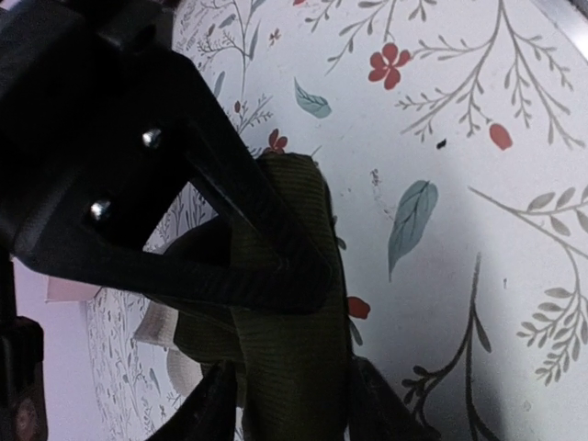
How big is the depth gap between point (100, 295) and point (338, 186)? Tell me briefly.
0.286 meters farther.
How big is the depth gap between point (383, 86) and point (197, 265)? Tell me briefly.
0.027 meters farther.
How big is the depth gap between point (313, 69) and point (297, 421)? Tell me briefly.
0.052 meters farther.
From this vantage point, how far off is point (397, 269)? Tell me briefly.
Close to 0.092 meters.
How far is point (197, 265) located from point (297, 421)? Tell me briefly.
Close to 0.052 meters.
